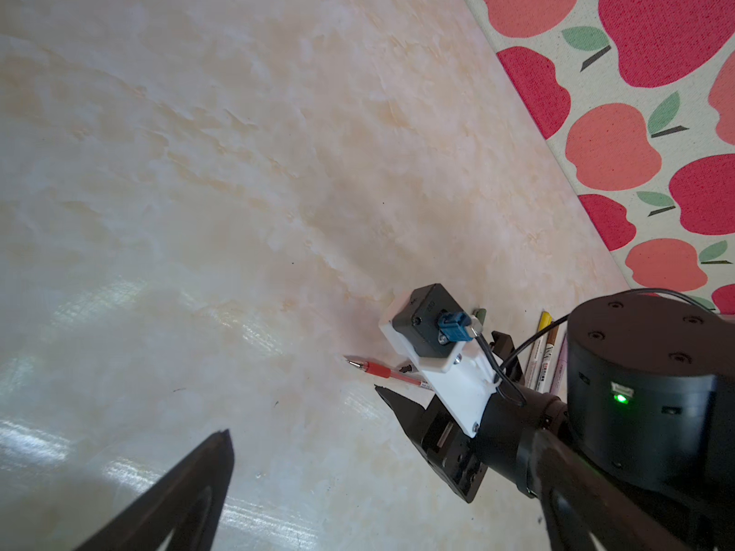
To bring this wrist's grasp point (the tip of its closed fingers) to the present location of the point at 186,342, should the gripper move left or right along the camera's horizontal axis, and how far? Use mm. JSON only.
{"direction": "left", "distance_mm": 142}

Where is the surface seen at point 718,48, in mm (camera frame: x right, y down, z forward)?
(483, -291, 395)

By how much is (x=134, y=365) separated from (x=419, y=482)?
30.5cm

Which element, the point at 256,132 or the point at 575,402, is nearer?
the point at 575,402

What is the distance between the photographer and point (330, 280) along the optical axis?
0.31 meters

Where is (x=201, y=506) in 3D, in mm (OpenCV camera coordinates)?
(-43, 57, 85)

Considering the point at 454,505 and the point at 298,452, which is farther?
the point at 454,505

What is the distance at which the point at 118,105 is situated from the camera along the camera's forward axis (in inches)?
9.08

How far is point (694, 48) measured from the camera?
40.6cm

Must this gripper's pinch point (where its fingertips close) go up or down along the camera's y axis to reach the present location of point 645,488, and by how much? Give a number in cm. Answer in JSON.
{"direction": "down", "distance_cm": 4.0}

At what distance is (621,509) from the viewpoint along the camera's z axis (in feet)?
0.20

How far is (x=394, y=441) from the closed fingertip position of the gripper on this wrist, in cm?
27.6

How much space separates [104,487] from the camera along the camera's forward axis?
21.6 cm

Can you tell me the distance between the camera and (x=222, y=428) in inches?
10.03

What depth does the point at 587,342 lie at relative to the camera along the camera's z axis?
0.14 m

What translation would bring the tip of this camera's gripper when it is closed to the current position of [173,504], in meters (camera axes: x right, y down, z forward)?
(-0.047, -0.001, -0.022)

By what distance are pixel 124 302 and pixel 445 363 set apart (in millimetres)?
224

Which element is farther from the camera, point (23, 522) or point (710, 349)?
point (23, 522)

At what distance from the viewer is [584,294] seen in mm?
608

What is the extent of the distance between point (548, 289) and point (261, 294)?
48.7cm

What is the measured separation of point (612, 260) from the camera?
692 mm

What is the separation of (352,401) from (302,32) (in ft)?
1.16

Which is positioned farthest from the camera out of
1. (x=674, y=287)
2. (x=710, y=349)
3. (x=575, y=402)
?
(x=674, y=287)

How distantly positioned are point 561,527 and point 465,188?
0.40 meters

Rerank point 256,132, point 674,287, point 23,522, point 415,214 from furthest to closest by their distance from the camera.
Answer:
point 674,287 → point 415,214 → point 256,132 → point 23,522

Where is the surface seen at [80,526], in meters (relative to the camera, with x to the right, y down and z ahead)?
(-0.183, 0.150, 0.209)

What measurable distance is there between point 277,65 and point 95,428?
12.16 inches
